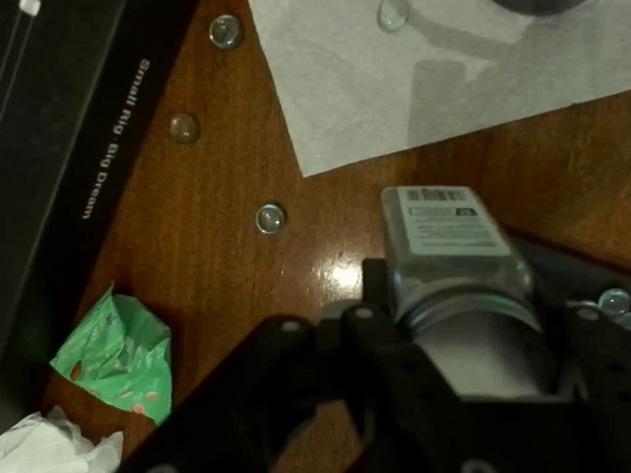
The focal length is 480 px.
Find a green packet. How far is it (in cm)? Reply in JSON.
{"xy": [112, 359], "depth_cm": 30.9}
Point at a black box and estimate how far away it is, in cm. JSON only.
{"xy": [50, 69], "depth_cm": 23.8}
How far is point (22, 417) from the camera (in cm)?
33.6
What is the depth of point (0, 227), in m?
0.259
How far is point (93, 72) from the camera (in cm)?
23.7
